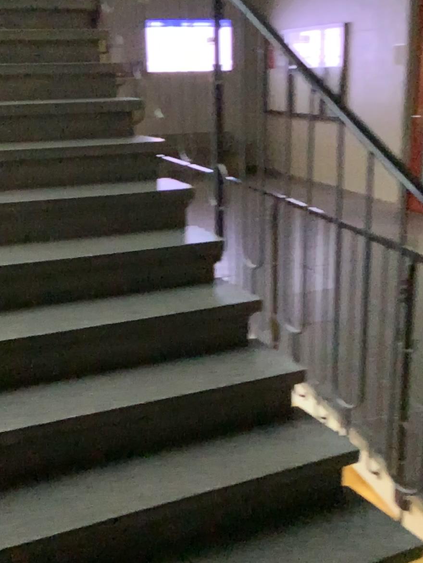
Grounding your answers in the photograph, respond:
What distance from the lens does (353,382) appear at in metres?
3.56

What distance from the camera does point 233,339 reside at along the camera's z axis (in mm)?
2712

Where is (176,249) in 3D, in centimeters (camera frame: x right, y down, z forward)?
(-13, -12, 285)

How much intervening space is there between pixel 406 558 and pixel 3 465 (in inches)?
45.1

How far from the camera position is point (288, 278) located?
373 cm

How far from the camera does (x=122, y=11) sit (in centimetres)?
363

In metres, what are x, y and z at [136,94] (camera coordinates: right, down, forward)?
(-0.34, -0.86, 3.56)

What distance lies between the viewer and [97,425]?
7.22 ft

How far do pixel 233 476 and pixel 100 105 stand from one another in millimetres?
2180

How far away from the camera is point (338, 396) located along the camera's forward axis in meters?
3.75

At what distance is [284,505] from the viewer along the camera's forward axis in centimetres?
219

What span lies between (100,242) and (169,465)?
1008mm

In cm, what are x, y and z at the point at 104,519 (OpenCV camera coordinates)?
(-27, 61, 192)

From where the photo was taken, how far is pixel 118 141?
339 cm

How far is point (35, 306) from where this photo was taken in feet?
8.63

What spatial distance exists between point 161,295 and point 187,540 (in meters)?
0.92
